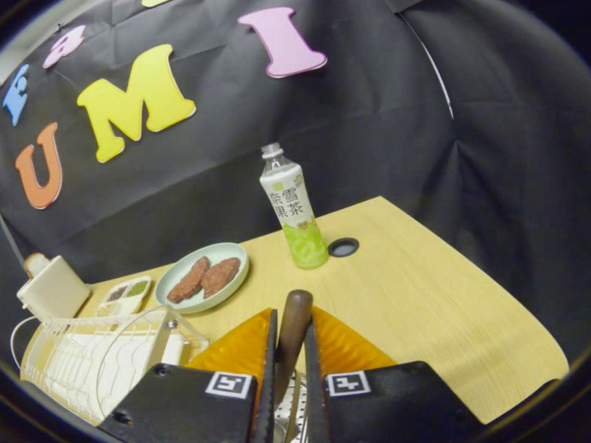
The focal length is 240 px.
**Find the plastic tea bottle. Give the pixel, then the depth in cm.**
(294, 211), 32.3 cm

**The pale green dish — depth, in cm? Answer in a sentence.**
The distance between the camera and the pale green dish comes out to 46.1 cm.

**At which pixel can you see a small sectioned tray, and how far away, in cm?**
(126, 295), 42.2 cm

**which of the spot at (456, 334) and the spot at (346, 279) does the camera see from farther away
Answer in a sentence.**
Of the spot at (456, 334) and the spot at (346, 279), the more distant from the viewpoint is the spot at (346, 279).

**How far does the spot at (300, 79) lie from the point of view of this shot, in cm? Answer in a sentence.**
From where the picture was taken, the spot at (300, 79) is about 50.2 cm away.

